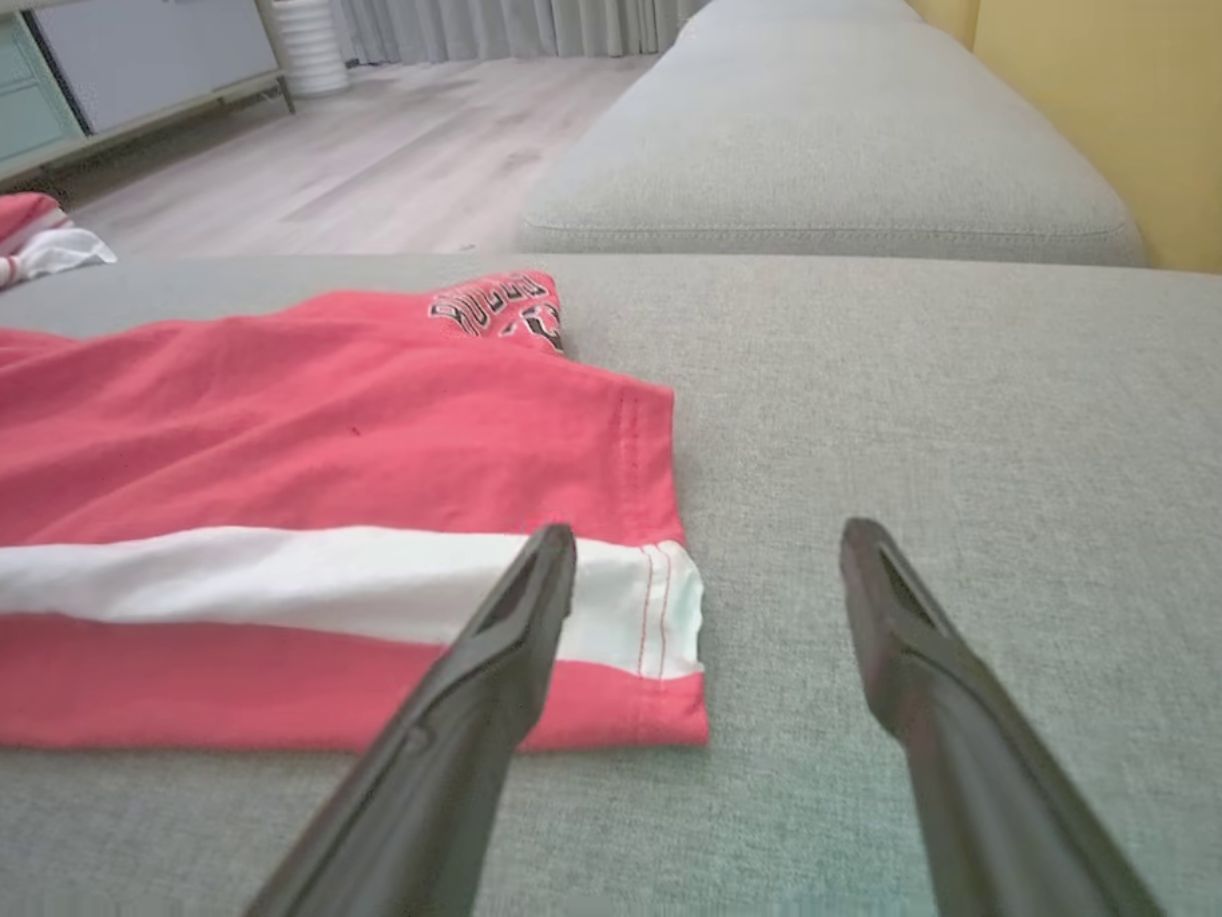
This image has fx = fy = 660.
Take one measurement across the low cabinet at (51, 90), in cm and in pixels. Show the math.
Real size ~ 38.0 cm
Edges: (31, 6), (68, 158)
Size in pixels = sqrt((68 - 31)**2 + (158 - 6)**2) = 156 px
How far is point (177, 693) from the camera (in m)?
0.165
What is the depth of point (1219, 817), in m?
0.144
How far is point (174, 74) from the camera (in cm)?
203.2
